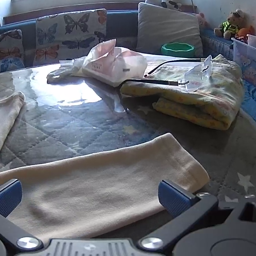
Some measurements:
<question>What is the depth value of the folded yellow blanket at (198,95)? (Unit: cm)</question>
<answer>27.4 centimetres.</answer>
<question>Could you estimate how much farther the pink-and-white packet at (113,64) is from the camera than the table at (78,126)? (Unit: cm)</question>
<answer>8.2 centimetres.</answer>
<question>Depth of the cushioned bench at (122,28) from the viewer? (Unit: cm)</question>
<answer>173.4 centimetres.</answer>
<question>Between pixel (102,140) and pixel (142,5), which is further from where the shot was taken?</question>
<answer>Pixel (142,5).</answer>
